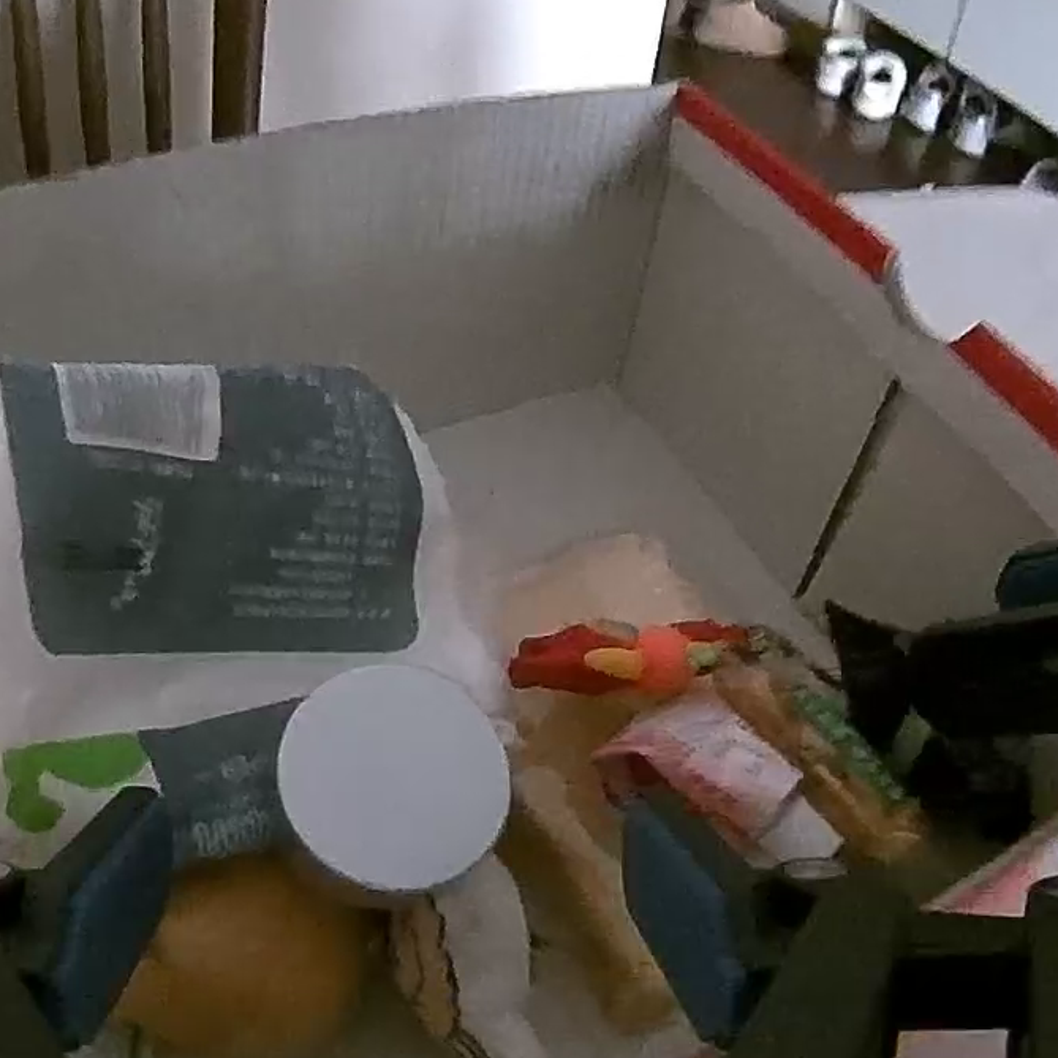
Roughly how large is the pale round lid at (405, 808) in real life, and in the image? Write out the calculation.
True size ≈ 3.8 cm
Edge pixels: (348, 673), (438, 885)
Size in pixels = √((438 - 348)² + (885 - 673)²) = 230 px
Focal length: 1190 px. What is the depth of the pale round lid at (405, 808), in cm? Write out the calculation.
Depth = focal length · true size / size in pixels = 1190 · 3.8 / 230 = 19.7 cm
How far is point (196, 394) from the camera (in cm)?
18.8
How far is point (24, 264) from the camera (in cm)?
25.4
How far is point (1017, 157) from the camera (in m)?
2.161
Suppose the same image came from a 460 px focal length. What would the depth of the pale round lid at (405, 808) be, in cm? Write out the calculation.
Depth = focal length · true size / size in pixels = 460 · 3.8 / 230 = 7.6 cm
